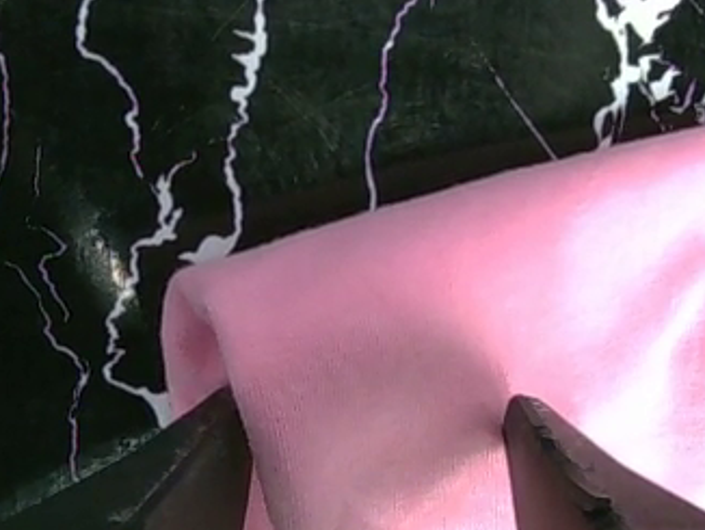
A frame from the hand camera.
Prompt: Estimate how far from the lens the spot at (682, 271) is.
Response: ~16.9 cm

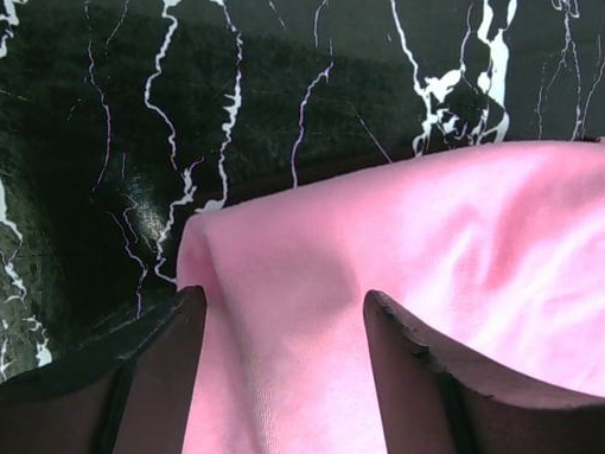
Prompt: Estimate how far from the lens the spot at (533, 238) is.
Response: ~19.2 cm

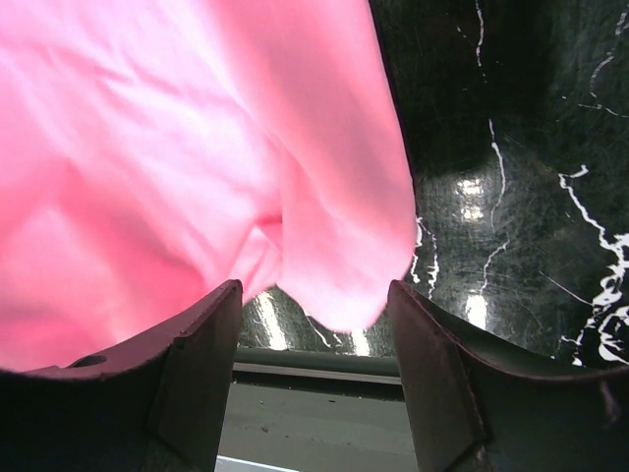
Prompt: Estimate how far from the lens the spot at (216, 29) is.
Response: ~16.2 cm

